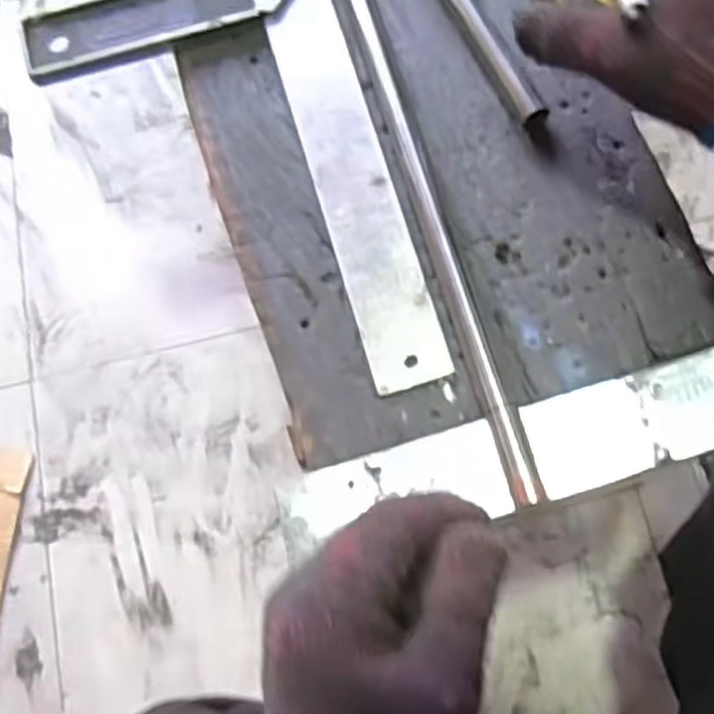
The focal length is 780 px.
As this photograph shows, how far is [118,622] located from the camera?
0.815 m

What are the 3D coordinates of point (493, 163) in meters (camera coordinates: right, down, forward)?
(0.085, -0.114, 0.460)

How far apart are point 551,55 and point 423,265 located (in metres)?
0.131

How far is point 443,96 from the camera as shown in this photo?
1.574 feet

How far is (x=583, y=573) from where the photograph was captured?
0.747 m

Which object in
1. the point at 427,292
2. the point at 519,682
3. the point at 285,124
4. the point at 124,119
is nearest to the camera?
the point at 427,292

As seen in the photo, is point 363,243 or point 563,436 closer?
point 563,436

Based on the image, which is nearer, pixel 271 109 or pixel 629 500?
pixel 271 109

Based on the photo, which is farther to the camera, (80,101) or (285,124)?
(80,101)

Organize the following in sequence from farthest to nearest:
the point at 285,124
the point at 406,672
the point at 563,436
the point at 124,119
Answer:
the point at 124,119 > the point at 285,124 > the point at 563,436 > the point at 406,672

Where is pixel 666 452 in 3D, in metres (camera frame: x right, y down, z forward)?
(0.161, 0.050, 0.381)

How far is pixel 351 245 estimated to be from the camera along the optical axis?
17.85 inches

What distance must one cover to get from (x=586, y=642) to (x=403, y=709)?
534 mm

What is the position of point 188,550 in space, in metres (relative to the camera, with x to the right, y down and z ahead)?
(-0.161, 0.198, 0.824)

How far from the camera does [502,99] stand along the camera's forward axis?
46.7cm

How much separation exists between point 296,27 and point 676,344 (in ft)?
0.993

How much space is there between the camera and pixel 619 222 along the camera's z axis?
435mm

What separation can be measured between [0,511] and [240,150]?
54.5cm

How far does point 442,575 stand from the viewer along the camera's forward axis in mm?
282

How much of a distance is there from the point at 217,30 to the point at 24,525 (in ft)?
1.858

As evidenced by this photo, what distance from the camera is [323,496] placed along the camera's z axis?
1.352 ft

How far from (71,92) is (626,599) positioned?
0.862 m

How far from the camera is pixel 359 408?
1.406 ft
